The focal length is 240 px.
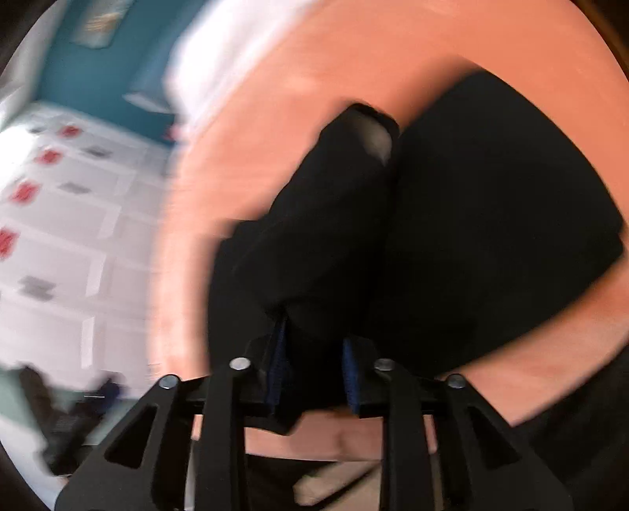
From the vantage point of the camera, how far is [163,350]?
49.5 cm

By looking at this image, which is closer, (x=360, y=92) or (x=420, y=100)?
(x=420, y=100)

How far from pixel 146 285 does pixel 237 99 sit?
1156 millimetres

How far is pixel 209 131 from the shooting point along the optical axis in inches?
29.81

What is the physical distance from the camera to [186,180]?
0.755m

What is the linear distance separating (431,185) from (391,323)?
0.340 feet

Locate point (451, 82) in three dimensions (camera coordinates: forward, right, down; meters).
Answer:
(0.156, 0.132, -0.164)

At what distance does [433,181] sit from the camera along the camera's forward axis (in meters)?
0.157

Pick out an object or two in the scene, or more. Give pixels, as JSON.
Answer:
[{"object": "pants", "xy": [322, 235]}]

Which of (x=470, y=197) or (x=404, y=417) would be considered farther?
(x=470, y=197)

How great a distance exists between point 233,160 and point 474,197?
1.502 ft

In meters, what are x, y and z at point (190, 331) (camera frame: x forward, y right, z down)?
(0.390, -0.225, 0.140)

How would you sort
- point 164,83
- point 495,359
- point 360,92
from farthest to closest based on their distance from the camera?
point 164,83
point 360,92
point 495,359

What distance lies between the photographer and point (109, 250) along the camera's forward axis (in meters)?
1.080

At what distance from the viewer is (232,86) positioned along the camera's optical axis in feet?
2.663

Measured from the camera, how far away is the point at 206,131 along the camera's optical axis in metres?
0.818

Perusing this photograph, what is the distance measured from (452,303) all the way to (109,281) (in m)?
1.518

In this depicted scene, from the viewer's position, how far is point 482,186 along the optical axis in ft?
0.422
